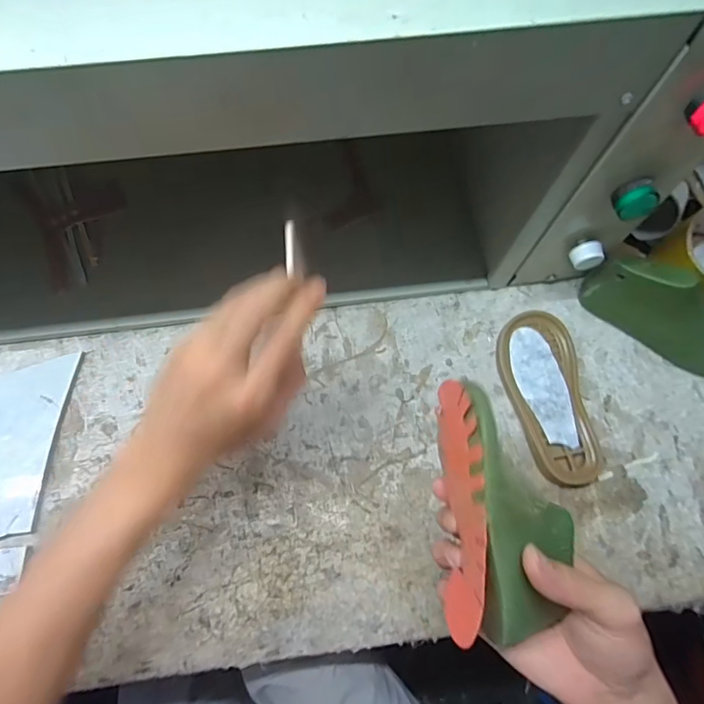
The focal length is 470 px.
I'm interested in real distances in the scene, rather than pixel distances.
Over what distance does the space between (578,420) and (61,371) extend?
470 millimetres

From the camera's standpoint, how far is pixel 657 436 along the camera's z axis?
42.9cm

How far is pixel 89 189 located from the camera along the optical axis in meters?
0.472

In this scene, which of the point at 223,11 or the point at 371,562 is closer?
the point at 223,11

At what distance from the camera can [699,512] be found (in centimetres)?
40.3

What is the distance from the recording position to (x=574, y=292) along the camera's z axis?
0.484m

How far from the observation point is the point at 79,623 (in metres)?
0.262

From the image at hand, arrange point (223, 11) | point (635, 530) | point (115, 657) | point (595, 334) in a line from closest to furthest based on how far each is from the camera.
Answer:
point (223, 11)
point (115, 657)
point (635, 530)
point (595, 334)

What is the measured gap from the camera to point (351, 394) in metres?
0.436

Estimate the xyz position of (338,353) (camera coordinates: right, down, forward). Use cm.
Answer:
(-1.3, 0.2, 45.0)

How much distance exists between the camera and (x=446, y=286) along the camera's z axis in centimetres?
47.8

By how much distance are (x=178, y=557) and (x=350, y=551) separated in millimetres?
142

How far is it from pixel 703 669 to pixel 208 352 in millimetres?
821

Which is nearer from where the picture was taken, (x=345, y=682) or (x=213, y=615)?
(x=213, y=615)

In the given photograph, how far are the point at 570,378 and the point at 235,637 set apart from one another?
359mm

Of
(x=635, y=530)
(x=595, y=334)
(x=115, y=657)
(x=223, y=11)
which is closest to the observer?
(x=223, y=11)

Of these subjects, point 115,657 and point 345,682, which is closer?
point 115,657

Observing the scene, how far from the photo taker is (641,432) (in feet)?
1.414

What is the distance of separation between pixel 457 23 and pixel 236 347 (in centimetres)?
19.2

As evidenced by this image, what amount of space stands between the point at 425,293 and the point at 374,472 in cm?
18.6

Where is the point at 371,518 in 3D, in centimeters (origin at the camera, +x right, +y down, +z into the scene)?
(1.6, 14.1, 39.4)

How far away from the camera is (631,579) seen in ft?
1.262

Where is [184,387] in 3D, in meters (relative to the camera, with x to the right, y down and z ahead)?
(-0.100, 0.022, 0.274)
